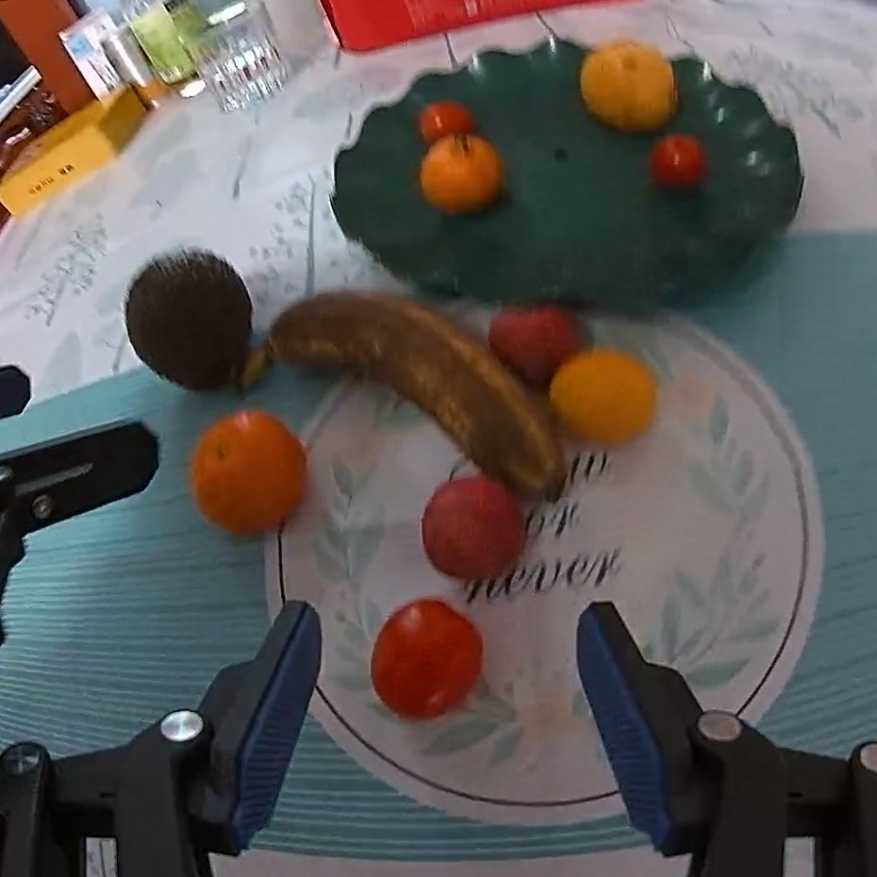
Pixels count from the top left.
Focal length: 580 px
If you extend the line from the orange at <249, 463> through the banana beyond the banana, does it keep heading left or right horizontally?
right
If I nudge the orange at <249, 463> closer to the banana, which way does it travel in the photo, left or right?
right
